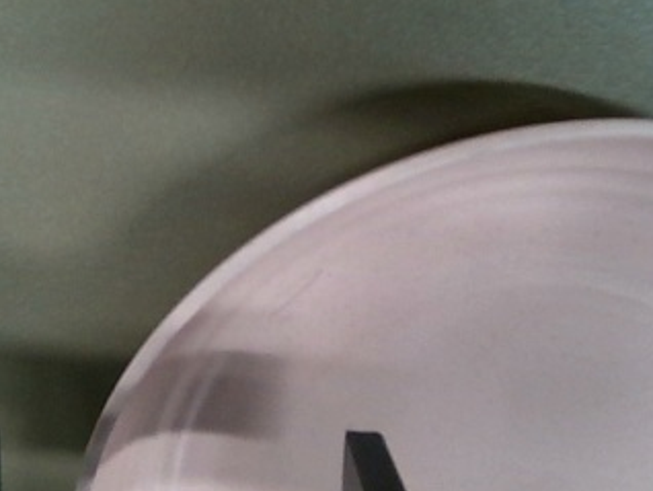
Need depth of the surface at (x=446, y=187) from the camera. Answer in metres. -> Around 0.159 m.
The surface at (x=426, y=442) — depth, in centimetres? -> I'd say 18.5 cm.
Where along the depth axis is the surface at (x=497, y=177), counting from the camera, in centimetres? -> 15.9 cm, roughly.
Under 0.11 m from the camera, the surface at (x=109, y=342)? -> nope
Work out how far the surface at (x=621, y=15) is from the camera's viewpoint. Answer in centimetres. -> Looks like 15.5 cm.
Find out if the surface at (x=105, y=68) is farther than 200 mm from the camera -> nope
